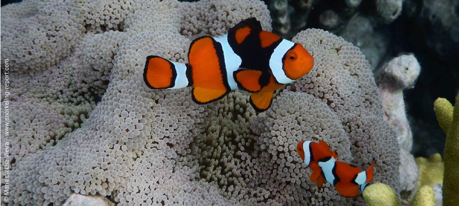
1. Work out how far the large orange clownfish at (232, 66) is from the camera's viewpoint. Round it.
6 inches
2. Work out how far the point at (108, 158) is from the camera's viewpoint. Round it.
7 inches
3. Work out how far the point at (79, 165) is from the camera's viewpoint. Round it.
7 inches
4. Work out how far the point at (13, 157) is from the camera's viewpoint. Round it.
8 inches
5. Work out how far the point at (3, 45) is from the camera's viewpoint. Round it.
9 inches
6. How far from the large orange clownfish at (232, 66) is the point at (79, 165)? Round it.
4 inches
